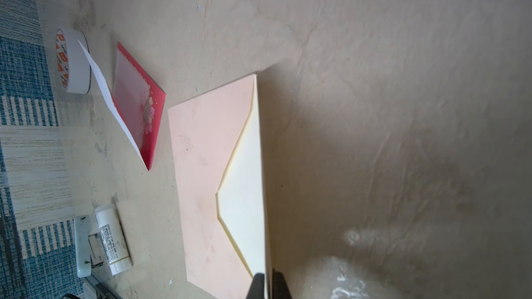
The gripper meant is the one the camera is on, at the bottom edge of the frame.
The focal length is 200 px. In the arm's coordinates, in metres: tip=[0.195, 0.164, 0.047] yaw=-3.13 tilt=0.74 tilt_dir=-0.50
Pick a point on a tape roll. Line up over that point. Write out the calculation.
Tape roll: pixel (73, 66)
Going straight down, the gripper lands at: (301, 255)
Error right in the picture ≈ -0.364 m
Error up in the picture ≈ 0.166 m
Picture right, in the arm's axes = (cos(yaw), sin(yaw)) = (cos(-3.13), sin(-3.13)) = (-1.000, -0.012)
Picture up, in the arm's axes = (-sin(yaw), cos(yaw)) = (0.012, -1.000)
Move = error right × picture right + error up × picture up = -0.364 × (-1.000, -0.012) + 0.166 × (0.012, -1.000) = (0.366, -0.162) m
Goal = tip + move = (0.195, 0.164) + (0.366, -0.162) = (0.561, 0.002) m
Distance to move = √(0.366² + (-0.162)²) = 0.400 m
Lined up before the move (within 0.02 m)? 0.400 ≥ 0.02, so no
